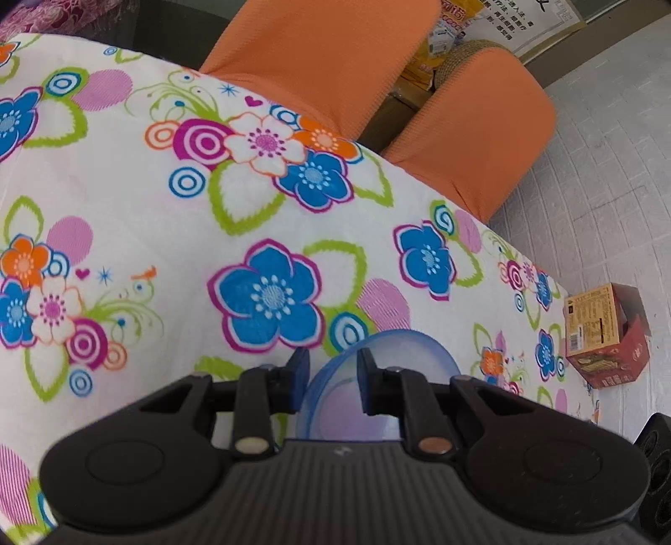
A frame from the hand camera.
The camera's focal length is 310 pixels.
distance between the spot at pixel x=232, y=256 and the cardboard box at x=604, y=336: 0.55 m
real distance the spot at pixel x=202, y=92 to the spot at pixel x=329, y=71: 0.43 m
the spot at pixel x=355, y=30 depth value: 0.47 m
the cardboard box at x=604, y=336 depth value: 0.38 m
camera range to the spot at pixel x=329, y=71: 0.54 m
distance camera to the spot at pixel x=232, y=256: 0.20 m
point-to-point distance the spot at pixel x=490, y=63–the spot at pixel x=501, y=60: 0.03 m
